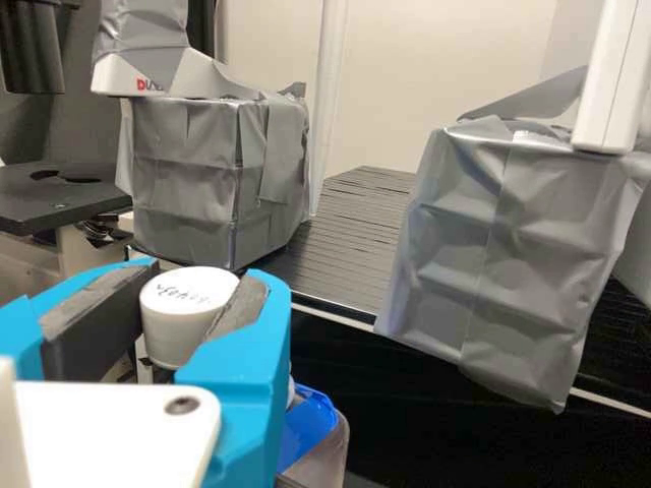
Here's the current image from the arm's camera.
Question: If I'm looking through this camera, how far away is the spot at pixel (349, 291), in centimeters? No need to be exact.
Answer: 30 centimeters

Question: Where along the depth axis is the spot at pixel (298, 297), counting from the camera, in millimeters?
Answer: 292 millimeters

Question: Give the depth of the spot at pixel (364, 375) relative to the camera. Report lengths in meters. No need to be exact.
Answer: 0.46 meters

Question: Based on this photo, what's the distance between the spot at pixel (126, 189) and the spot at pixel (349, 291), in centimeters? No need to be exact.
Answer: 18 centimeters

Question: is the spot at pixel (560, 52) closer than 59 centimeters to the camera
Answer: Yep

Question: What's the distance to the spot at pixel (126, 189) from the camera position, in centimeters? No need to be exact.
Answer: 32 centimeters

